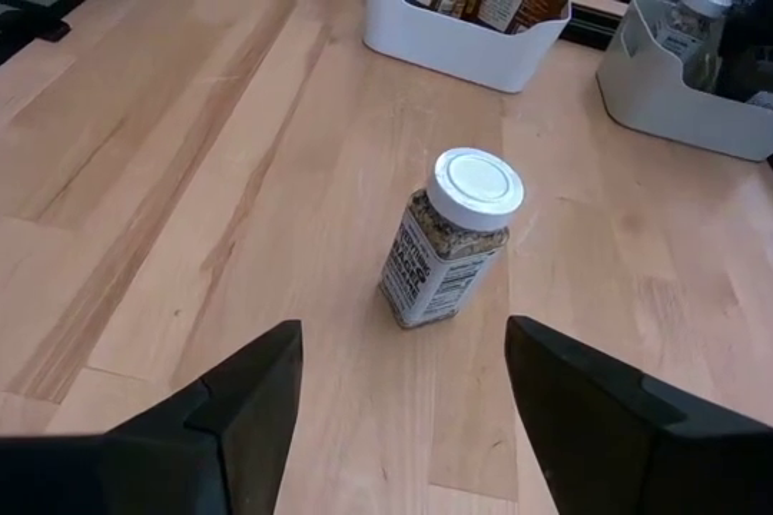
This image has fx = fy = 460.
The side offset from the fingertips to the white-capped jar located at (451, 235) works out to four centimetres right.
Seen from the camera, the white-capped jar located at (451, 235) lies at a depth of twenty-two centimetres.
